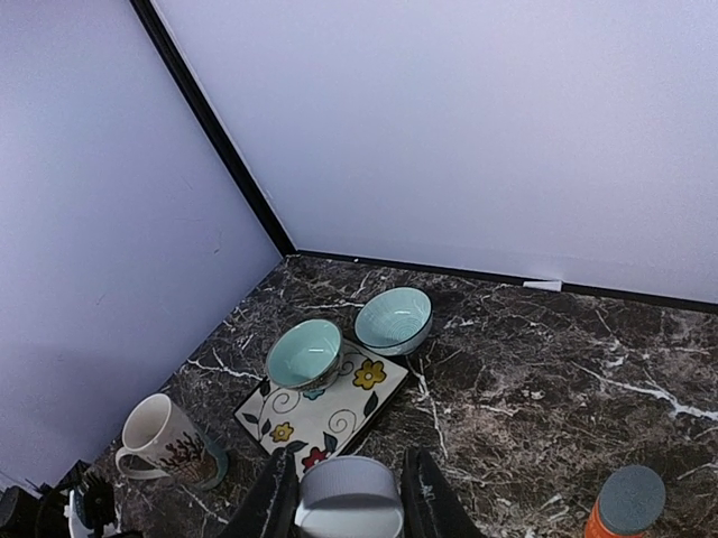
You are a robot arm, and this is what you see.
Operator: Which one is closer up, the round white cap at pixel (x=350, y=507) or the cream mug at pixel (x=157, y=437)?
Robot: It looks like the round white cap is nearer.
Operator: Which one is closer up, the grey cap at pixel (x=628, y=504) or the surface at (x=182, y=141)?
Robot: It looks like the grey cap at pixel (x=628, y=504) is nearer.
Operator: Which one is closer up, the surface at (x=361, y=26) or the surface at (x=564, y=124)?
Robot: It looks like the surface at (x=564, y=124) is nearer.
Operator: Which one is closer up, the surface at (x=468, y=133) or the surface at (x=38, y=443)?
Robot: It looks like the surface at (x=468, y=133) is nearer.
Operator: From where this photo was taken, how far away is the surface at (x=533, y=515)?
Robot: Around 0.291 m.
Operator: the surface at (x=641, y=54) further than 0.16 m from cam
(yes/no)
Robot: yes
